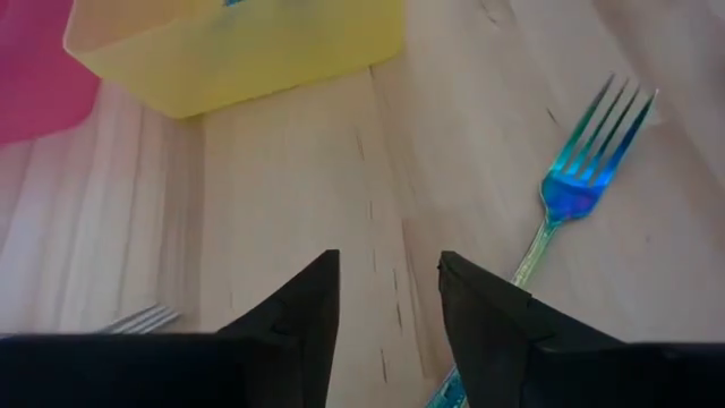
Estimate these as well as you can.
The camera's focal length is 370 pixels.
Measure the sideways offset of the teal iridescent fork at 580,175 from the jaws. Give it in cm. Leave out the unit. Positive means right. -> +9.1
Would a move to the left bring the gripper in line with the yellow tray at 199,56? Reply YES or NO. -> YES
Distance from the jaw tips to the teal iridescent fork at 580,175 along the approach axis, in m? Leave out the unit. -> 0.070
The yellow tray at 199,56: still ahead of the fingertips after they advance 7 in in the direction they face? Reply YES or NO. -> NO
